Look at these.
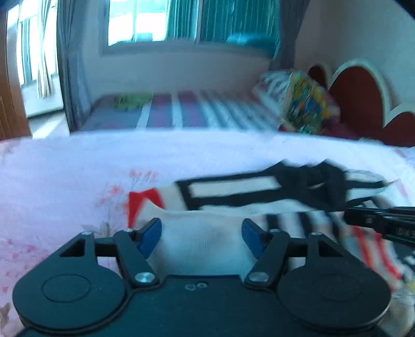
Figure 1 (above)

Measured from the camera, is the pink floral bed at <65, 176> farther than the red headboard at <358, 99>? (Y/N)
N.
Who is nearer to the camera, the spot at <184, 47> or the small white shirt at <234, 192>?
The small white shirt at <234, 192>.
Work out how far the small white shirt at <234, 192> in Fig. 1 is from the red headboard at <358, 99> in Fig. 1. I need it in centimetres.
155.5 cm.
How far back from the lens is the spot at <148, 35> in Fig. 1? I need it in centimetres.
133.2 cm.
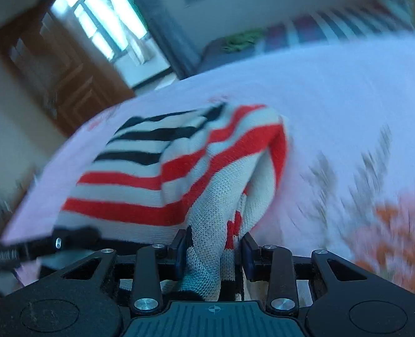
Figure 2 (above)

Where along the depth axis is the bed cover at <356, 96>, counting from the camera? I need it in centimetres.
17.3 cm.
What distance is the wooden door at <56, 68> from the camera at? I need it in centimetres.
158.3 cm.
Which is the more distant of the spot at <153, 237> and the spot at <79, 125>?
The spot at <79, 125>.
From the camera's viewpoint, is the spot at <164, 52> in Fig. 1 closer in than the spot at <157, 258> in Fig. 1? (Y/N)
N.
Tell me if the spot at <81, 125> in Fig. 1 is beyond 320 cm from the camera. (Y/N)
N.
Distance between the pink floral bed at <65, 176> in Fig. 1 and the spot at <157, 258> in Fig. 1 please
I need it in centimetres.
18.7 cm.
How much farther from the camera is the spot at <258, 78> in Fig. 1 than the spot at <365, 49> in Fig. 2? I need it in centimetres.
131.9 cm.
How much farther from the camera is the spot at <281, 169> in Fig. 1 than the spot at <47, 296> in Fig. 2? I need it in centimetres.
20.5 cm.
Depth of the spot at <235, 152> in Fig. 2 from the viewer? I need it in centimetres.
13.1 cm.
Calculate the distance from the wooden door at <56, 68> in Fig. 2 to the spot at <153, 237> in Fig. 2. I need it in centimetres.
215.6 cm.
